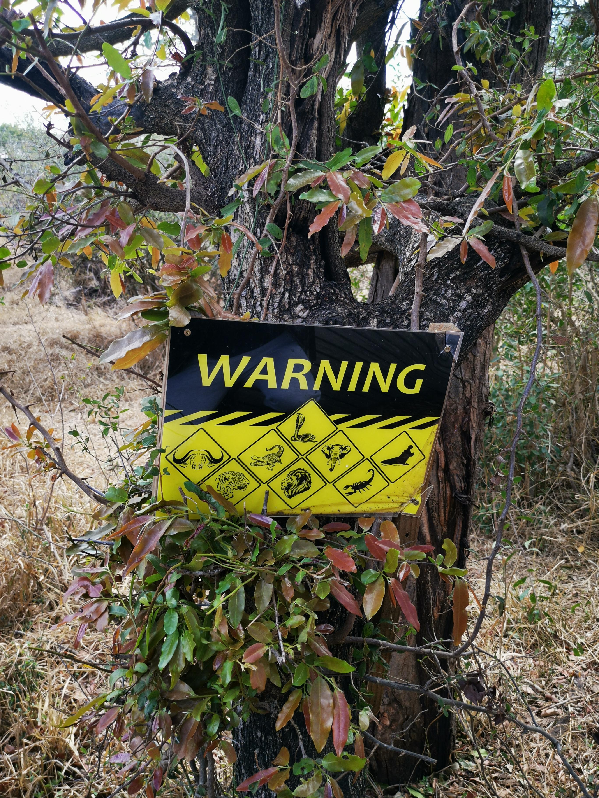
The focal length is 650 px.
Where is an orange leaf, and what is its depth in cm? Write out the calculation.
Position in the image: (320, 713)
Edges: (319, 752), (321, 676)
Apparent size = sqrt((321 - 319)^2 + (752 - 676)^2) = 76 px
True size ≈ 10.5 cm
Depth = focal length * true size / apparent size = 650 * 10.5 / 76 = 89.8 cm
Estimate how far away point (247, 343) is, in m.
0.943
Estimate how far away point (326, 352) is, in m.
0.976
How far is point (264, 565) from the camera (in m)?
0.965
